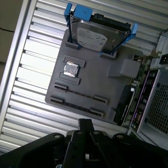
Checking the metal bracket at (x=154, y=54) against the grey holder at (x=103, y=80), the farther from the camera turns out to be the grey holder.
The distance between the lens and the ram at (x=78, y=93) is 37.0 cm.
The z-distance from the camera to pixel (x=146, y=109) is 33.0 cm.
